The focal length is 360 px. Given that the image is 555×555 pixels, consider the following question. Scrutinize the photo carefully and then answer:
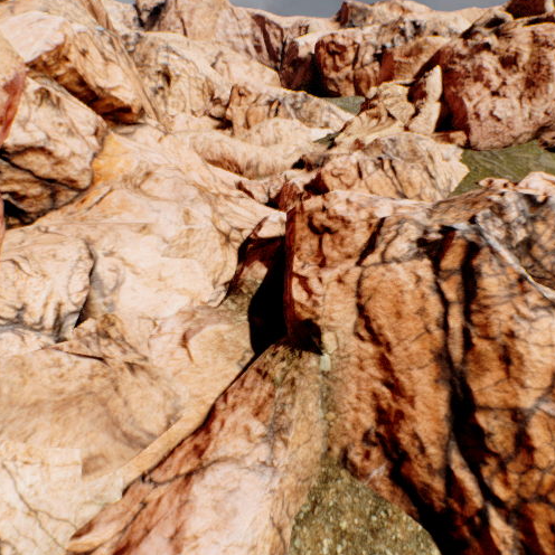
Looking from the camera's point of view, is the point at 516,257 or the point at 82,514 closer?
the point at 82,514

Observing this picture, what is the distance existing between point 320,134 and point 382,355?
20011mm

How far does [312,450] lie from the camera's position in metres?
8.96

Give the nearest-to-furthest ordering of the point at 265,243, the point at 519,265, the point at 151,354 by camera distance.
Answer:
the point at 519,265 → the point at 151,354 → the point at 265,243

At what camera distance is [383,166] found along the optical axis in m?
15.9

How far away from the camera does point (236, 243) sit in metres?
15.0

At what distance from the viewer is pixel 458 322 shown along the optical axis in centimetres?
826

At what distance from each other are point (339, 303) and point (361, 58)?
3051 inches

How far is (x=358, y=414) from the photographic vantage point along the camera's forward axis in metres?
8.99

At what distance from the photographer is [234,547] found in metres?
7.00

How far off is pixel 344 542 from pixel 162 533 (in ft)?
13.0

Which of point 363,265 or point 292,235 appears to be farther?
point 292,235

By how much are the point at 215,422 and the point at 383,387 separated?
4441mm

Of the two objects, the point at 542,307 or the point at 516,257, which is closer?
the point at 542,307

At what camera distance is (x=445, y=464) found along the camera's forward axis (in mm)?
7866

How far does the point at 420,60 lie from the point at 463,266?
20.6 meters

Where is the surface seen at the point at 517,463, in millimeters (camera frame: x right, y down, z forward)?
(5099, 3950, 7170)

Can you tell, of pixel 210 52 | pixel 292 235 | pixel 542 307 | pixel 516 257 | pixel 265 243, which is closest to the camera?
pixel 542 307

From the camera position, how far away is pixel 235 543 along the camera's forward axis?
23.2 feet

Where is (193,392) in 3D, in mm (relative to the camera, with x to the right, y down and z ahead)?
(-2365, 3243, 10221)

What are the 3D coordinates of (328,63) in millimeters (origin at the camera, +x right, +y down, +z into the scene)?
(10812, -44769, 75537)

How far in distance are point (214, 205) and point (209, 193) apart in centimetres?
78

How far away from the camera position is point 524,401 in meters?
7.33
